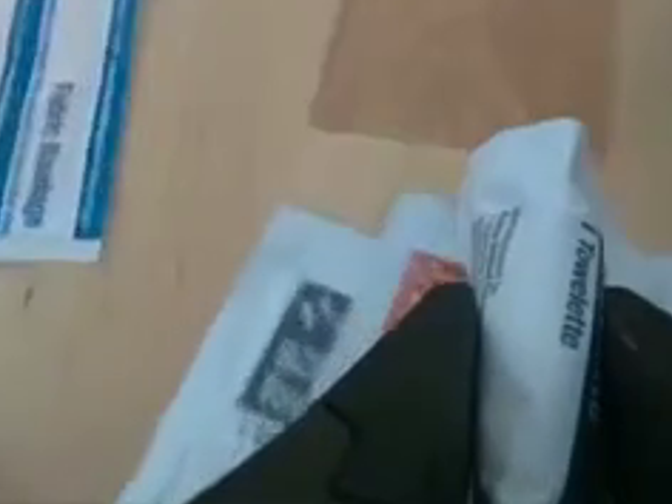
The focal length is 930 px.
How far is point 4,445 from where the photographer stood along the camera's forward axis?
126 millimetres

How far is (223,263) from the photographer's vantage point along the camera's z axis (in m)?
0.133

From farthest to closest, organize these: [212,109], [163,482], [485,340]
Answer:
[212,109], [163,482], [485,340]

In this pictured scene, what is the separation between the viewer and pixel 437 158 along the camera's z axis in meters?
0.135

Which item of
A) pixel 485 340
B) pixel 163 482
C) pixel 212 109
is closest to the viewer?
pixel 485 340

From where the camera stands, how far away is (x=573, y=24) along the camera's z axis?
5.57 inches

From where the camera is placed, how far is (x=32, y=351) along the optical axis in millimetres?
131

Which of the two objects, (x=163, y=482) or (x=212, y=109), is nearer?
(x=163, y=482)

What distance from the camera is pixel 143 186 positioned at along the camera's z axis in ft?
0.454

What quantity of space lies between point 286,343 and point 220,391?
1.0 cm

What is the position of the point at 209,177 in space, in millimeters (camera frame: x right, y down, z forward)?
(-18, -11, 138)

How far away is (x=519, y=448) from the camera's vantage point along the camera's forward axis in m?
0.090

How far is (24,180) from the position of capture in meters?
0.140

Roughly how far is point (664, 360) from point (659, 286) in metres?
0.045

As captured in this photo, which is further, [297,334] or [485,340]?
[297,334]

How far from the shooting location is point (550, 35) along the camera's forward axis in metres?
0.141

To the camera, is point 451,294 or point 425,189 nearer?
point 451,294

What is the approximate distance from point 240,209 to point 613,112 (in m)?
0.057

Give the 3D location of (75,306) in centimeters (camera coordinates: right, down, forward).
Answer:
(-3.5, 0.7, 13.3)

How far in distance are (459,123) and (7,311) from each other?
69mm

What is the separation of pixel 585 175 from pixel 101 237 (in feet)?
0.230

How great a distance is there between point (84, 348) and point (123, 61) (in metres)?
0.046

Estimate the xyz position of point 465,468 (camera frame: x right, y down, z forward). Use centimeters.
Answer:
(1.3, 2.1, 9.1)
